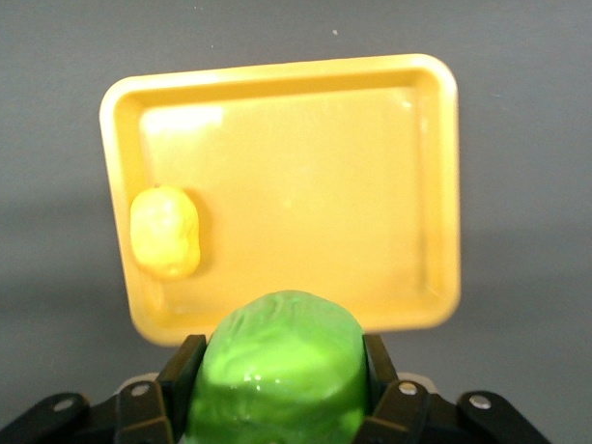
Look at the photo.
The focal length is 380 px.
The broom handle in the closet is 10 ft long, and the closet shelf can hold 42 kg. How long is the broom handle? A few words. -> 10 ft long
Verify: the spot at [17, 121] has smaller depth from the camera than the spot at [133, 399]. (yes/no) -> no
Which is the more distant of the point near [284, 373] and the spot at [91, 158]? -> The spot at [91, 158] is the farther one.
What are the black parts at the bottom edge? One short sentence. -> They are the jaws of a gripper.
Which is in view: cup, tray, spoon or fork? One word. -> Tray
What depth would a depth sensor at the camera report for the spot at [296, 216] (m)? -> That's 0.385m.
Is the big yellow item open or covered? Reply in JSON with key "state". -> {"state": "open"}
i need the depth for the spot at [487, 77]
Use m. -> Roughly 0.363m.
